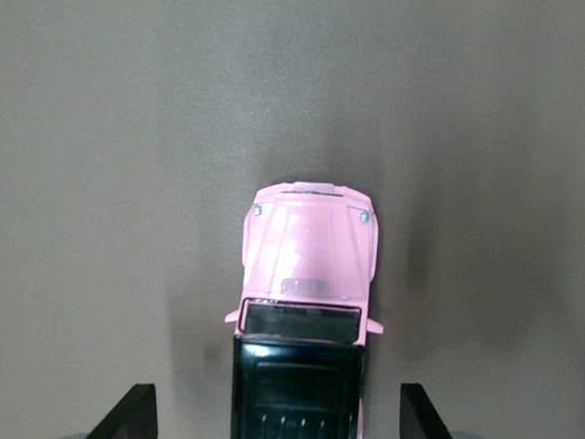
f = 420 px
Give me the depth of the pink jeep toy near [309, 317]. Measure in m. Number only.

0.137

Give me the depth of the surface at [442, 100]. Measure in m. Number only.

0.170

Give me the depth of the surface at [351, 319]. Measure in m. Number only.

0.136

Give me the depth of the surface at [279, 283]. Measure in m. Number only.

0.142

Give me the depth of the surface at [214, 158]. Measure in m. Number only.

0.181

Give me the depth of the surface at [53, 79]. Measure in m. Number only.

0.186

